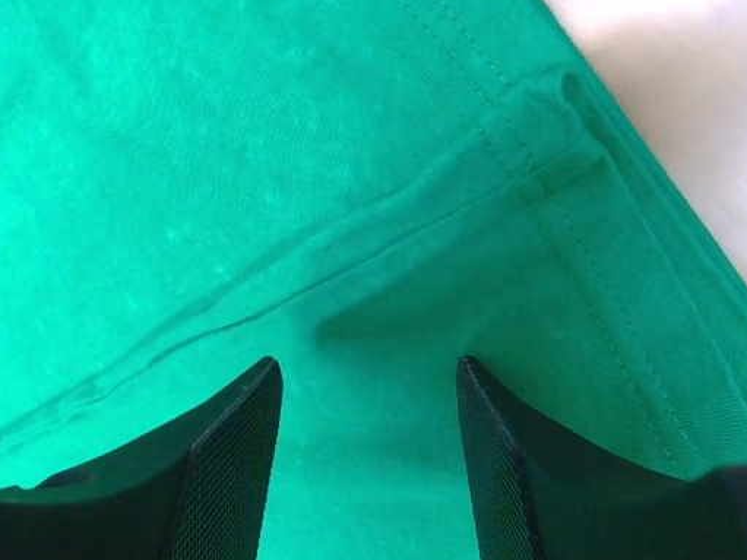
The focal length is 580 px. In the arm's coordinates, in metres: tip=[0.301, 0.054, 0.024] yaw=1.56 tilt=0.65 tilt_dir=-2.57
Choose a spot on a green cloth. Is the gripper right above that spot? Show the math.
Green cloth: at (342, 160)
Where the gripper would land: (383, 353)
Offset right in the picture ~ -0.011 m
Offset up in the picture ~ 0.052 m
Picture right, in the arm's axes = (cos(yaw), sin(yaw)) = (cos(1.56), sin(1.56)) = (0.011, 1.000)
Picture up, in the arm's axes = (-sin(yaw), cos(yaw)) = (-1.000, 0.011)
Move = offset right * picture right + offset up * picture up = -0.011 * (0.011, 1.000) + 0.052 * (-1.000, 0.011) = (-0.052, -0.010) m
Target = tip + move = (0.301, 0.054) + (-0.052, -0.010) = (0.249, 0.044) m
Distance to move = sqrt((-0.052)**2 + (-0.010)**2) = 0.053 m
Lined up (within 0.02 m)? 0.053 >= 0.02, so no
